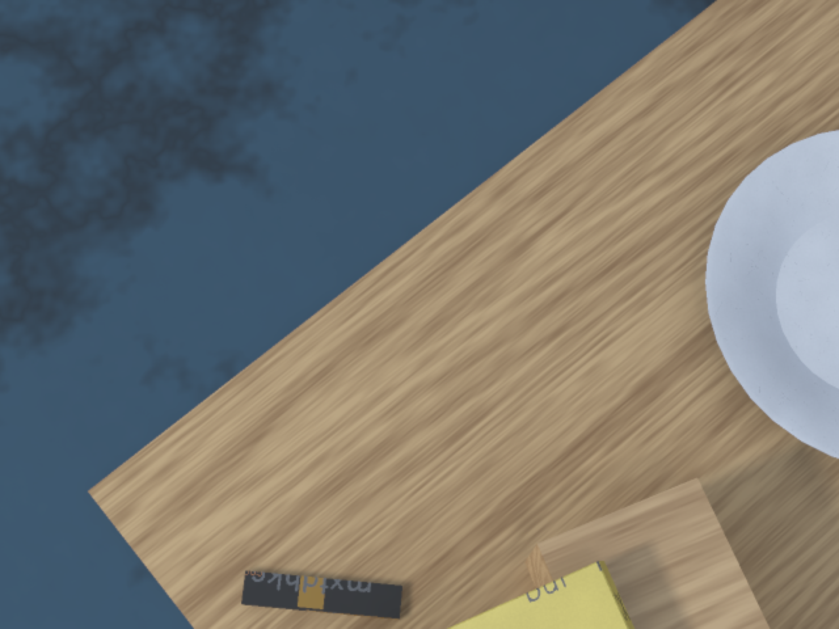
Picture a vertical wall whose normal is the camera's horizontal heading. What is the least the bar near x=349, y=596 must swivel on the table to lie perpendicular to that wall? 89°
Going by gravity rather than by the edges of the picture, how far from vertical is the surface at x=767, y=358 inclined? 65°
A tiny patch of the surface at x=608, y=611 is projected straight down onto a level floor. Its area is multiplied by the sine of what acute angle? 70°
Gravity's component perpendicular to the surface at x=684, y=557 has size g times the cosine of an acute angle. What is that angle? 0°
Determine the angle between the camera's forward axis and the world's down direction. 18°
